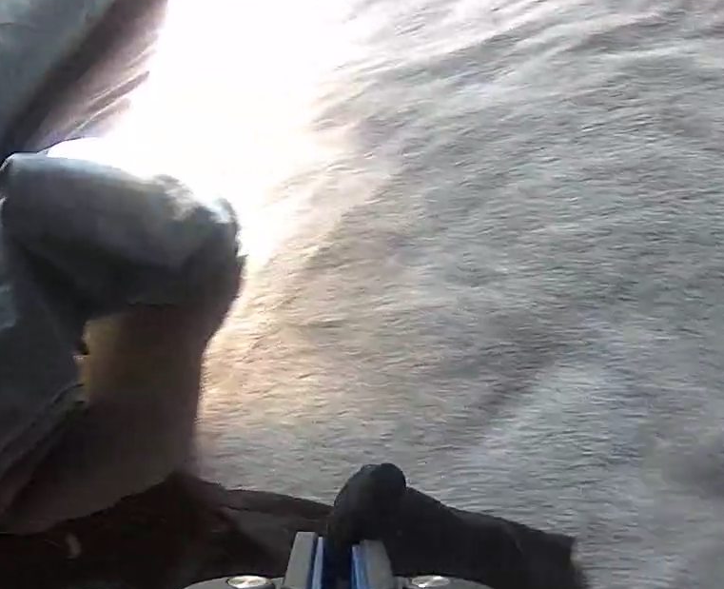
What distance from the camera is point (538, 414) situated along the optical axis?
0.959 feet

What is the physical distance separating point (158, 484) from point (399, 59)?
0.349 metres

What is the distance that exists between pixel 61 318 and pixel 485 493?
0.889 feet

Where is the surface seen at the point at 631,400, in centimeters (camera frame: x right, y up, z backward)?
(11.0, -4.0, -27.3)

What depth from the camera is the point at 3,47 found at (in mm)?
877

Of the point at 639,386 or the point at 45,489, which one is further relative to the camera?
the point at 45,489

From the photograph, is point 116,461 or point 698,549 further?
point 116,461

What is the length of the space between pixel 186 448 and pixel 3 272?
15.7 cm

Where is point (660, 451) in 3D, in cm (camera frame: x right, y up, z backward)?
(11.6, -5.7, -25.3)

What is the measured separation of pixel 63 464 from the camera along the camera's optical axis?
40.8 centimetres

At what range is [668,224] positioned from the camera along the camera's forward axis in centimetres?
31.0

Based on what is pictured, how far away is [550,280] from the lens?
329mm

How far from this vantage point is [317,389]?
36.6 centimetres

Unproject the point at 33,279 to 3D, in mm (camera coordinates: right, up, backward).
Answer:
(-195, 15, -394)

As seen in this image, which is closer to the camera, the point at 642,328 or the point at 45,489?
the point at 642,328

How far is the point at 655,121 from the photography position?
0.354 m

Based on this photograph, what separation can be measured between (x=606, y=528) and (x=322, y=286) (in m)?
0.224

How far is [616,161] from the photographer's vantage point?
0.350m

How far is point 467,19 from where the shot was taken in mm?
507

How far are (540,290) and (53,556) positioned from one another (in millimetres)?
312

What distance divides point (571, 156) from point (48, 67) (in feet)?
2.795
